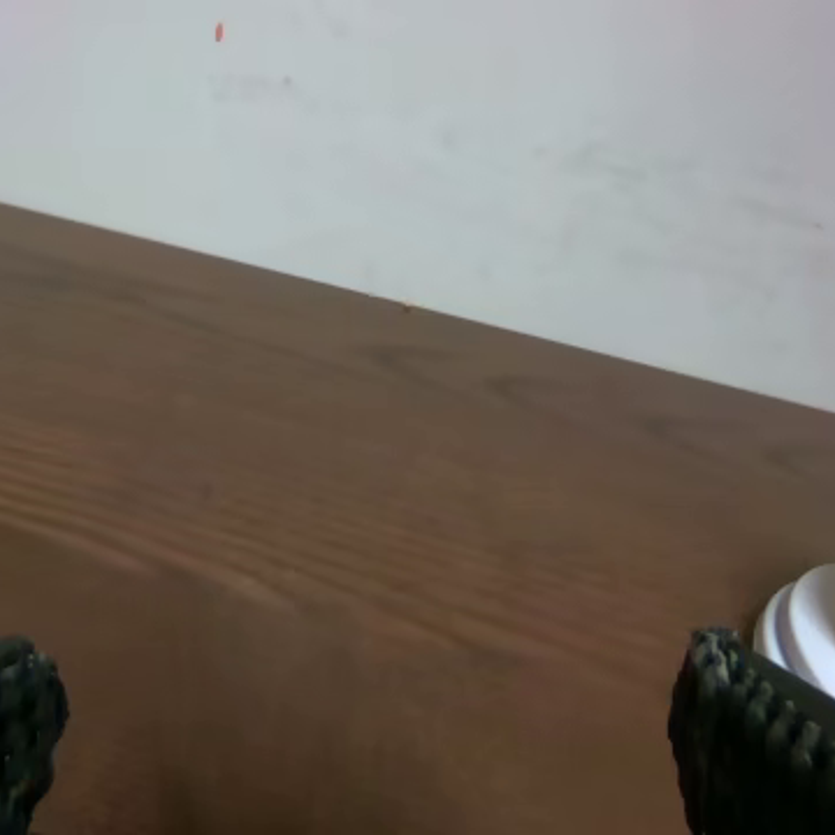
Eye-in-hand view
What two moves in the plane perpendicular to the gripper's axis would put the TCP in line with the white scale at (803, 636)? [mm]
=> 179 mm to the right; 148 mm down
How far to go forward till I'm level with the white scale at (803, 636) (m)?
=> 0.172 m
